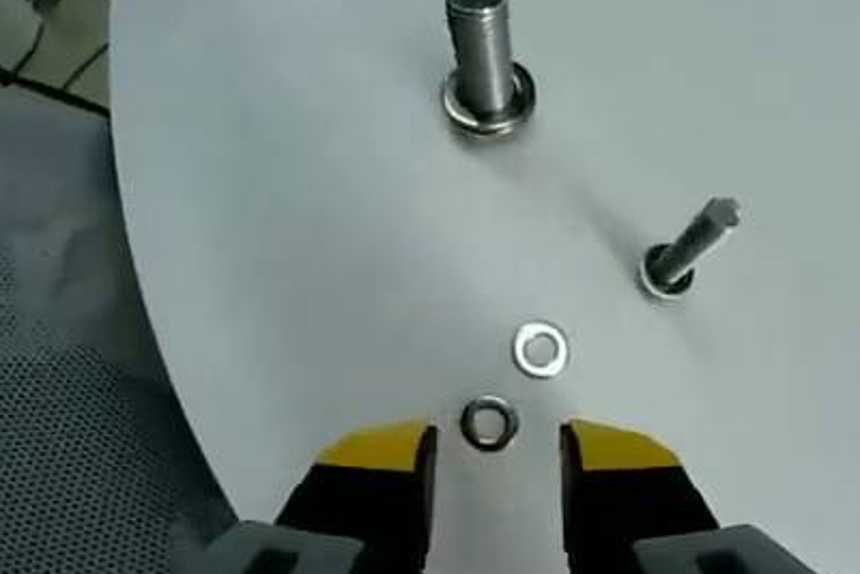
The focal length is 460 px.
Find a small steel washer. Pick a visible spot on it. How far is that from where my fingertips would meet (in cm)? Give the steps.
Where the fingertips would meet: pixel (514, 412), depth ≈ 12.8 cm
Small steel washer: pixel (538, 332), depth ≈ 15.2 cm
Forward = object depth - fingertip depth = 15.2 - 12.8 = 2.4 cm
Right of the fingertips ≈ 1.0 cm
Down from the fingertips ≈ -1.9 cm
Total distance = √(forward² + right² + down²) = √(2.4² + 1.0² + (-1.9)²) = 3.2 cm
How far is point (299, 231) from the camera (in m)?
0.176
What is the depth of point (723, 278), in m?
0.152
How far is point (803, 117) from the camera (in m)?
0.174
